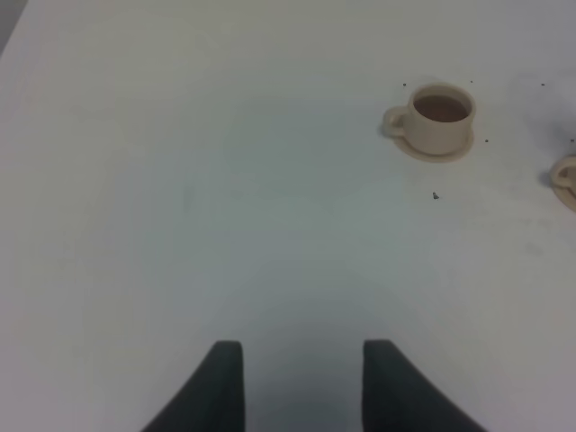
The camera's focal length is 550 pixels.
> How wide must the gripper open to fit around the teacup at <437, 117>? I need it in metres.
around 0.073 metres
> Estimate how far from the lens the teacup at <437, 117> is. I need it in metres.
around 0.491 metres
